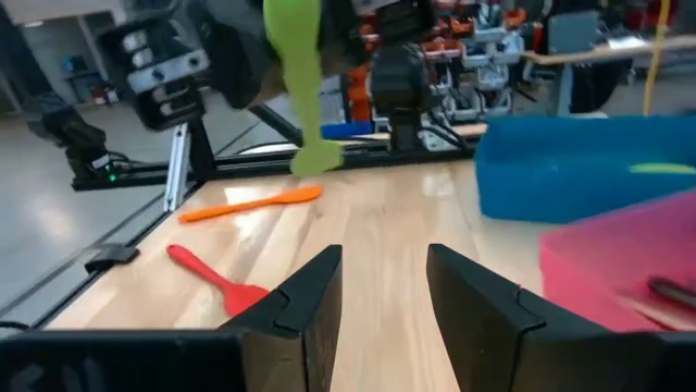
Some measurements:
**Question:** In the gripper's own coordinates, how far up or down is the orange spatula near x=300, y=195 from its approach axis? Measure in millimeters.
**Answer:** Down by 124 millimeters

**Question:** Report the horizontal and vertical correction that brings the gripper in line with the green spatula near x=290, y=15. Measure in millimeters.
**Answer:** Left by 32 millimeters; up by 73 millimeters

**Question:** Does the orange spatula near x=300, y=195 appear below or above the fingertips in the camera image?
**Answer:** Above

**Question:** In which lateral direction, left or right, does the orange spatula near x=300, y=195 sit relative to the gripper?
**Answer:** Left

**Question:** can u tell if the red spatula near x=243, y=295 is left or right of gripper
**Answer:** Left

